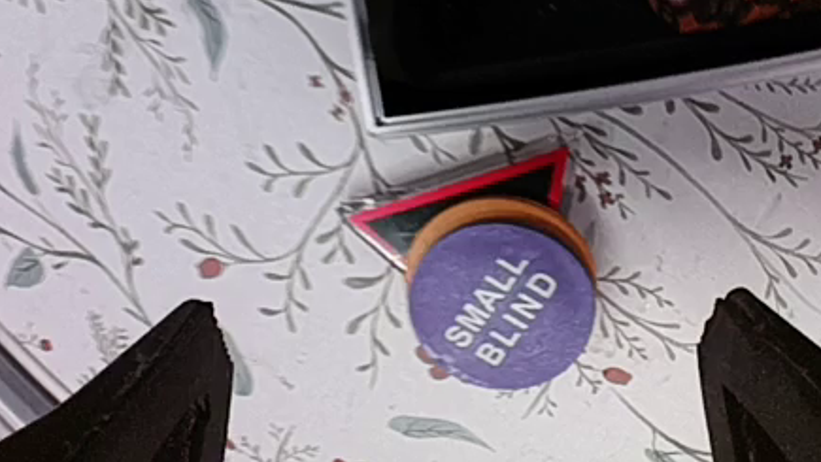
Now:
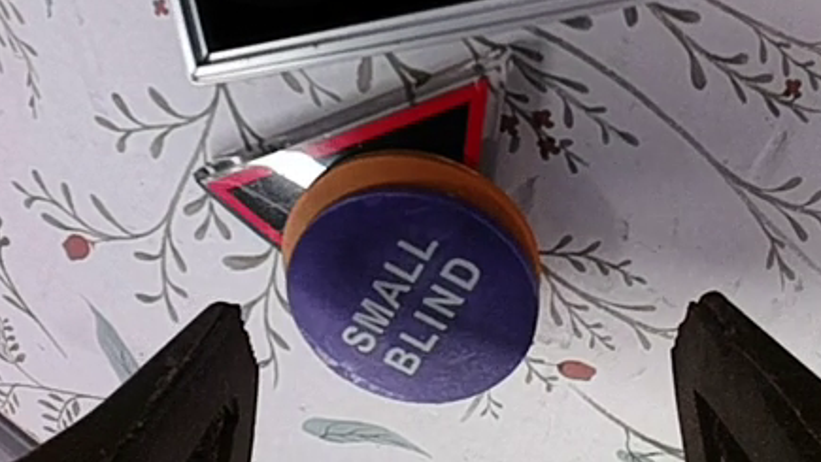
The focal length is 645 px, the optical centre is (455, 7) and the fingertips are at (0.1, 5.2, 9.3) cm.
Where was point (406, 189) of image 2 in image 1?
[506, 222]
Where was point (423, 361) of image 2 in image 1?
[506, 354]
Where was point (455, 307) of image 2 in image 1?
[535, 311]
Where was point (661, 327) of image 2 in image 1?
[684, 342]
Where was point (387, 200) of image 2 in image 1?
[492, 230]
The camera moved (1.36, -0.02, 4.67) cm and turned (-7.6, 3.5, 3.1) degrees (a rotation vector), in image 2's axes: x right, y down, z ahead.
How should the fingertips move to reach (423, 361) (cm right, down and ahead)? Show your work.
Same point in image 1: (506, 354)
Lens distortion: noticeable, but triangulation still works here
Corrected for the turn = (506, 354) rotated by (7.6, -3.5, -3.1) degrees = (480, 248)
Shift in y = 248 - 361 = -113 px
Pixels from centre = 248 - 7 = 241 px
Depth = (focal length · move down - pixels from centre · move ahead) / shift = (645 · (-0.02) - 241 · 4.67) / (-113) = (-12.9 - 1125.47) / (-113) = -1138.37 / (-113) = 10.1 cm
Right of the camera ≈ -0.6 cm
Down from the camera ≈ 6.2 cm
Offset = (right, down, depth) - fingertips = (-0.6, 6.2, 10.1) - (0.1, 5.2, 9.3) = (-0.7, 1.0, 0.8) cm
Between the fingers? maybe
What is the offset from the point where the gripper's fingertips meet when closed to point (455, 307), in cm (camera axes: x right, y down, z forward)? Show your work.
Same point in image 1: (535, 311)
Lens distortion: too large to triangulate
Depth ≈ 10.5 cm
Right of the camera ≈ 0.0 cm
Down from the camera ≈ 5.3 cm
Offset = (right, down, depth) - fingertips = (0.0, 5.3, 10.5) - (0.1, 5.2, 9.3) = (-0.1, 0.1, 1.2) cm
Between the fingers? maybe
